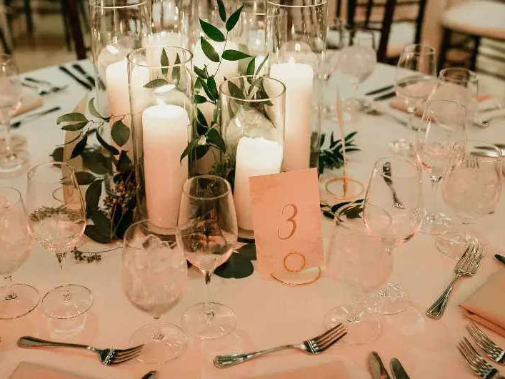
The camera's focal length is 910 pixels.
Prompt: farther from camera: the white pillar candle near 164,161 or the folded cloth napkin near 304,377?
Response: white pillar candle

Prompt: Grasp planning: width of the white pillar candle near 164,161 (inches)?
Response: 2.5

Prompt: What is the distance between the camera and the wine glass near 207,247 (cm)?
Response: 118.2

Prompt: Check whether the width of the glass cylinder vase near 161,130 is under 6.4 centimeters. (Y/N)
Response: N

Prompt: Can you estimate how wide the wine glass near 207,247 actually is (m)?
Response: 0.067

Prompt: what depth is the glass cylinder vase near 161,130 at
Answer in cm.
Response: 131.2

